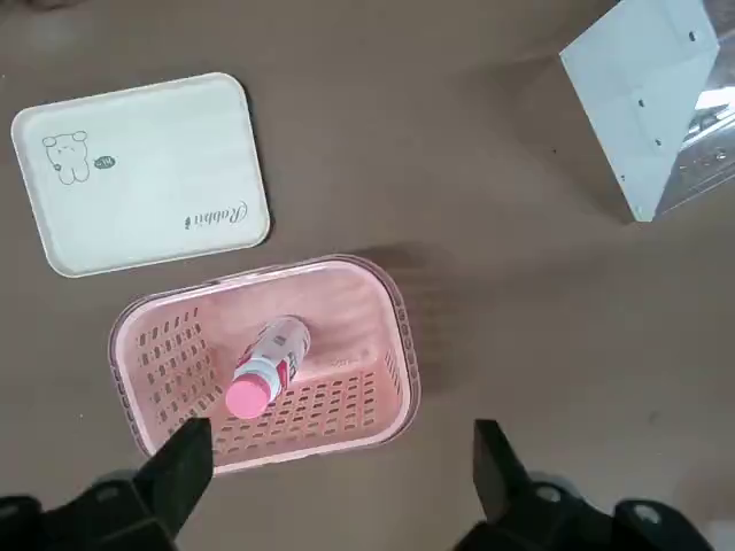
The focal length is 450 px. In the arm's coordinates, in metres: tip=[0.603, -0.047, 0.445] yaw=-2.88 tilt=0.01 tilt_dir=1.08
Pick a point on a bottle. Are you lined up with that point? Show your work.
Bottle: pixel (269, 364)
Where the gripper would land: (372, 274)
Gap right in the image ≈ -0.100 m
Gap up in the image ≈ -0.071 m
Image right, in the arm's axes = (cos(yaw), sin(yaw)) = (cos(-2.88), sin(-2.88)) = (-0.966, -0.259)
Image up, in the arm's axes = (-sin(yaw), cos(yaw)) = (0.259, -0.966)
Move = gap right × image right + gap up × image up = -0.100 × (-0.966, -0.259) + (-0.071) × (0.259, -0.966) = (0.078, 0.094) m
Target = tip + move = (0.603, -0.047) + (0.078, 0.094) = (0.681, 0.047) m
Distance to move = √(0.078² + 0.094²) = 0.122 m
Lined up (within 0.02 m)? 0.122 ≥ 0.02, so no
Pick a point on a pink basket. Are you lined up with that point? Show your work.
Pink basket: pixel (177, 343)
Where the gripper would land: (372, 274)
Gap right in the image ≈ -0.233 m
Gap up in the image ≈ -0.074 m
Image right, in the arm's axes = (cos(yaw), sin(yaw)) = (cos(-2.88), sin(-2.88)) = (-0.966, -0.259)
Image up, in the arm's axes = (-sin(yaw), cos(yaw)) = (0.259, -0.966)
Move = gap right × image right + gap up × image up = -0.233 × (-0.966, -0.259) + (-0.074) × (0.259, -0.966) = (0.206, 0.132) m
Target = tip + move = (0.603, -0.047) + (0.206, 0.132) = (0.809, 0.085) m
Distance to move = √(0.206² + 0.132²) = 0.245 m
Lined up (within 0.02 m)? 0.245 ≥ 0.02, so no
